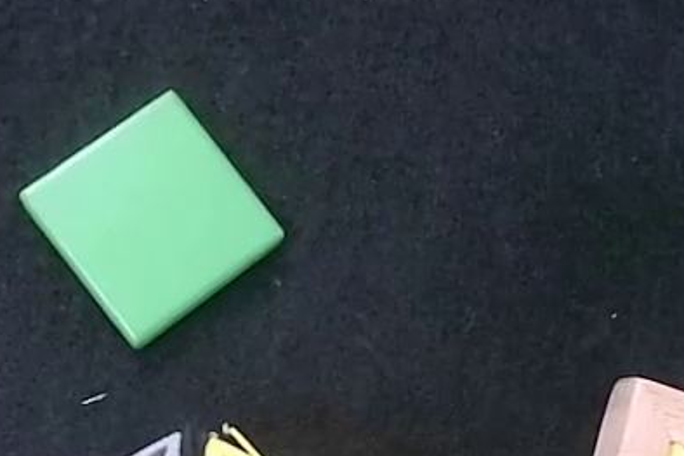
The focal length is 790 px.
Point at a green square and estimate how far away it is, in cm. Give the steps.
Pixel: (153, 215)
Endpoints: (93, 141), (212, 295)
Size in the image = sqrt((212 - 93)**2 + (295 - 141)**2) = 195 px
True size ~ 3.5 cm
Depth = focal length * true size / size in the image = 790 * 3.5 / 195 = 14.2 cm
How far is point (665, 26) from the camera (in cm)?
16.7
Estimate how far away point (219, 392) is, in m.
0.149
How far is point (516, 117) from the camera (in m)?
0.161
